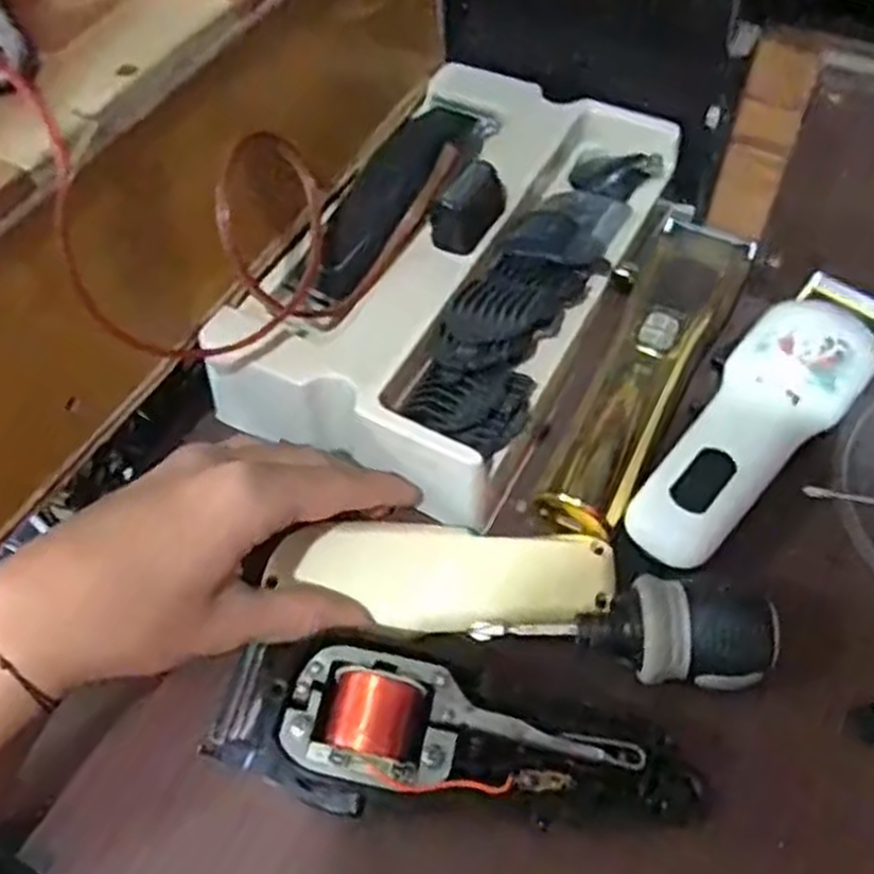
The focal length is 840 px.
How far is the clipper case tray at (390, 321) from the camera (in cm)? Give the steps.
Edges: (640, 113), (426, 513)
Actual size ≈ 21.5 cm
Size in the image = √((640 - 426)² + (513 - 113)²) = 454 px
Depth = focal length · actual size / size in the image = 840 · 21.5 / 454 = 39.8 cm
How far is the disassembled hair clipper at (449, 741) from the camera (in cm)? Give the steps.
Edges: (220, 706), (703, 795)
Actual size ≈ 17.0 cm
Size in the image = √((703 - 220)² + (795 - 706)²) = 491 px
Depth = focal length · actual size / size in the image = 840 · 17.0 / 491 = 29.1 cm
